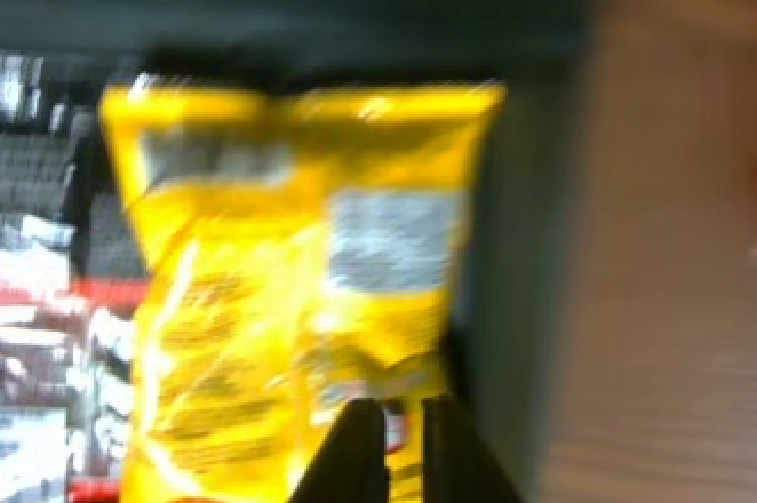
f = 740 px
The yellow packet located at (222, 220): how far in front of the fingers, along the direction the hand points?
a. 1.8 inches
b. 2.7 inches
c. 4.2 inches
c
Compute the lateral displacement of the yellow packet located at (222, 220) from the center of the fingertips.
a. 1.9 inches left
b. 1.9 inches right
a
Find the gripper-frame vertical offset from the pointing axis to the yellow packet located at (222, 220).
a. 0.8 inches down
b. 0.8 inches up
a
